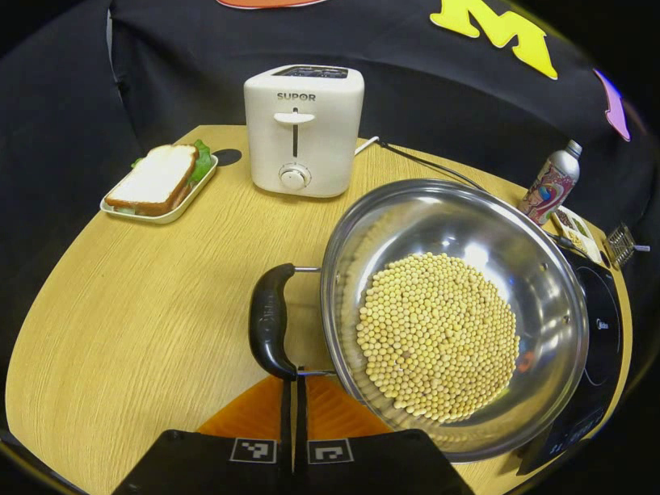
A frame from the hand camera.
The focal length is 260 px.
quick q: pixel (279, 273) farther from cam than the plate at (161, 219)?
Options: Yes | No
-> No
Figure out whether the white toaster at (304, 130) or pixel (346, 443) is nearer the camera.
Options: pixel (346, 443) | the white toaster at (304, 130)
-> pixel (346, 443)
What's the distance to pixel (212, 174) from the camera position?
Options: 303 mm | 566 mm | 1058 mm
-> 303 mm
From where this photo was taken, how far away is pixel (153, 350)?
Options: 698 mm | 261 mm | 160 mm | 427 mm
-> 160 mm
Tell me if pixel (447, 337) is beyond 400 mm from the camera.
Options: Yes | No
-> No
